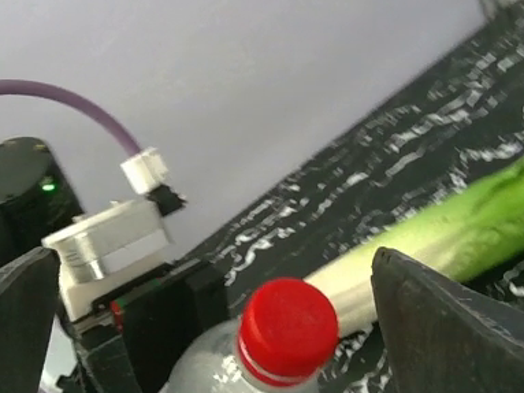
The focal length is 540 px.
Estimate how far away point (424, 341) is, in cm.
11.2
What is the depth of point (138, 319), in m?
0.28
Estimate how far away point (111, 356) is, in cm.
26.0
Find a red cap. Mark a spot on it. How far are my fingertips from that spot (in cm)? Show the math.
Where the fingertips would meet: pixel (217, 264), depth ≈ 14.9 cm
Red cap: pixel (286, 329), depth ≈ 18.0 cm
Ahead = object depth − fingertip depth = 18.0 − 14.9 = 3.1 cm
Right of the fingertips ≈ 2.3 cm
Down from the fingertips ≈ 2.6 cm
Total distance = √(ahead² + right² + down²) = √(3.1² + 2.3² + 2.6²) = 4.7 cm
